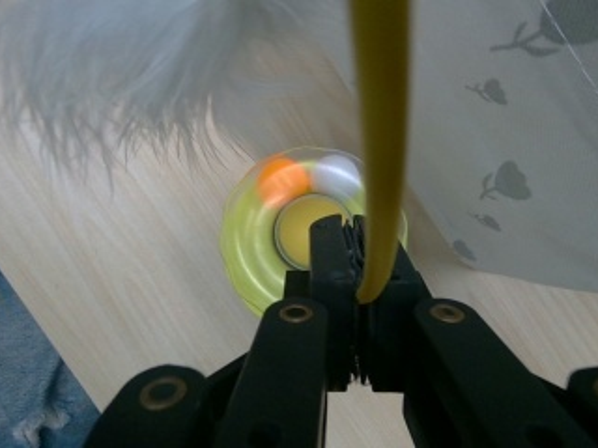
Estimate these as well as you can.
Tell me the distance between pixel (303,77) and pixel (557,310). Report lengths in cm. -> 25.4 cm
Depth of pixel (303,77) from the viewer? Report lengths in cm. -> Looks like 28.9 cm.
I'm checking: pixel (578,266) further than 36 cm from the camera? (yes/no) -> no
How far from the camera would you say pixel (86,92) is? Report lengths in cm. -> Looks like 27.8 cm.
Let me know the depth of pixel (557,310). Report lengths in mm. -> Somewhere near 295 mm.
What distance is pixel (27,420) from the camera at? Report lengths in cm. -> Close to 28.6 cm.
